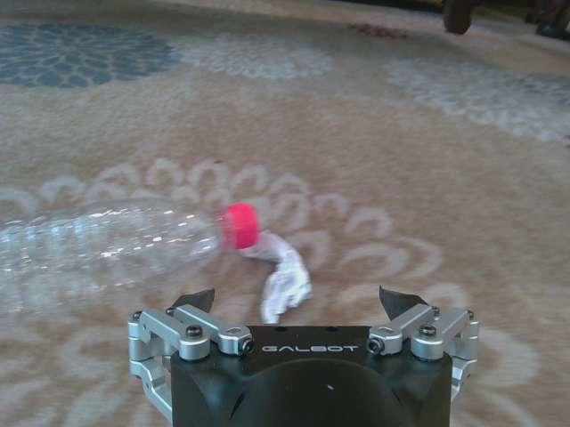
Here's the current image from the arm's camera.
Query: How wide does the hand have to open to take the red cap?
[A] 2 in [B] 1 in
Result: [B]
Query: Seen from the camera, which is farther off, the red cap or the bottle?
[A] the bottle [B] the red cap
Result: [B]
